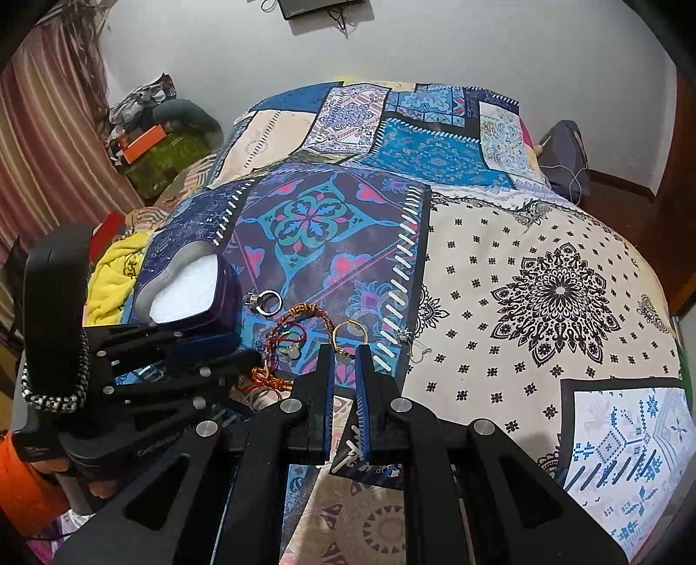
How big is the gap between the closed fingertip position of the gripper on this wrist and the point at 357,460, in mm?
65

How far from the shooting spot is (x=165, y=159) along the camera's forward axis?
1.219 meters

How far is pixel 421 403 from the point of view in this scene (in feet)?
0.473

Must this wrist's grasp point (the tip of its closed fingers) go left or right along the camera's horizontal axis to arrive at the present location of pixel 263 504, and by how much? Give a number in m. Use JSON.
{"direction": "left", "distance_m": 0.018}

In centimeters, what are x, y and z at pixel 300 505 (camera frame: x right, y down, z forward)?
(-2.2, 12.6, 11.6)

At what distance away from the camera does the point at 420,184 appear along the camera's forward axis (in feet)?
0.892

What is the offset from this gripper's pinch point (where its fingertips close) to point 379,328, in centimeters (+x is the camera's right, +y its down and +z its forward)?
(2.8, -0.7, 6.0)

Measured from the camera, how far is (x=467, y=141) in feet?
1.551

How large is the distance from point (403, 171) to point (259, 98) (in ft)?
4.525

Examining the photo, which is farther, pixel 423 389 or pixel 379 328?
pixel 379 328

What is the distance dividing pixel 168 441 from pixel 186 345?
83mm

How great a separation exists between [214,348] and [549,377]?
0.689 feet

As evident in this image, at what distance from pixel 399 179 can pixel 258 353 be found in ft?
0.743

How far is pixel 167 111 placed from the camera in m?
1.090

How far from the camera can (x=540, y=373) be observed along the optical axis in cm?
10.5

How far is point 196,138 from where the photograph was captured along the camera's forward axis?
55.12 inches

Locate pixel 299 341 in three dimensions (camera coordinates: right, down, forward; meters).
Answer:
(-0.029, 0.039, 0.193)

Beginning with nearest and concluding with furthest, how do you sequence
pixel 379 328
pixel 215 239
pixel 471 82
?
pixel 379 328
pixel 215 239
pixel 471 82

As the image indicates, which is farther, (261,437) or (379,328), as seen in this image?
(379,328)

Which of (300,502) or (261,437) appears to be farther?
(300,502)

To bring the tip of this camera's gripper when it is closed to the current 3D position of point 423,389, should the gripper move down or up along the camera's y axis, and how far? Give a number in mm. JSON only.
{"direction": "down", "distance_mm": 26}

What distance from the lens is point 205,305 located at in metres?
0.197

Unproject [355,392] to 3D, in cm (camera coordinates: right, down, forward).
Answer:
(1.0, 6.6, 16.1)

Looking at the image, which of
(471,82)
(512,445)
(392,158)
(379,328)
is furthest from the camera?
(471,82)

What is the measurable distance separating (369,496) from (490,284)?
0.166 metres

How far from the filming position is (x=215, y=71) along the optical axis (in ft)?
3.564

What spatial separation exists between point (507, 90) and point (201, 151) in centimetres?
186.5
